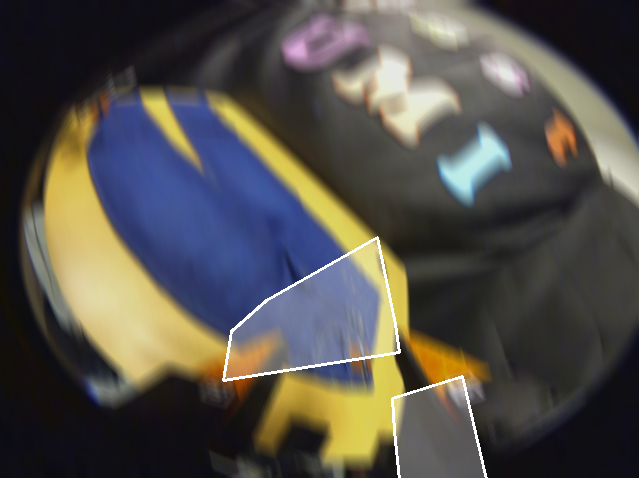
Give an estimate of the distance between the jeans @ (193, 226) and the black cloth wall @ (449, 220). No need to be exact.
My estimate is 75 cm.
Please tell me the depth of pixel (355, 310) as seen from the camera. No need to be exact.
Its depth is about 40 cm.
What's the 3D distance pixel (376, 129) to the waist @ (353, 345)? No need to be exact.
Roughly 62 cm.
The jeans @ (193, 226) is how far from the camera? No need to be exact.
Depth: 27 cm.
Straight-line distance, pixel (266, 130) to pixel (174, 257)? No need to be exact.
It's about 63 cm.
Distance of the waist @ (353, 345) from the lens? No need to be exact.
Around 33 cm.
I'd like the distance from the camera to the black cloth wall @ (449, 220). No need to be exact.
Maybe 65 cm.
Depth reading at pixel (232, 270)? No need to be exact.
Pixel (232, 270) sits about 28 cm away.
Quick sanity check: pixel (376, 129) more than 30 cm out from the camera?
yes
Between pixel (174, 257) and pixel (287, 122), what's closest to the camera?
Pixel (174, 257).
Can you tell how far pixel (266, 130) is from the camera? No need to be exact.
Close to 65 cm.
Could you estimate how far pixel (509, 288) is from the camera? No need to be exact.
Close to 55 cm.
